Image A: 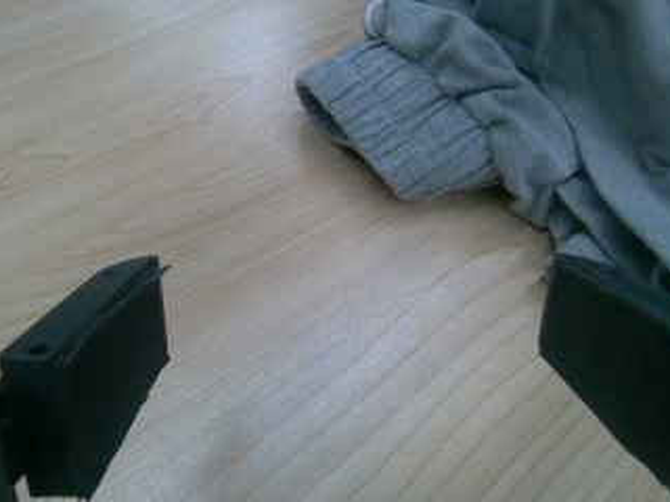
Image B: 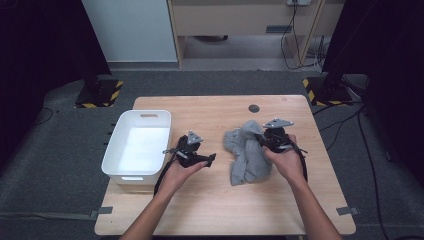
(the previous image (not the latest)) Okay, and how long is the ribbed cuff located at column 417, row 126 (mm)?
~78 millimetres
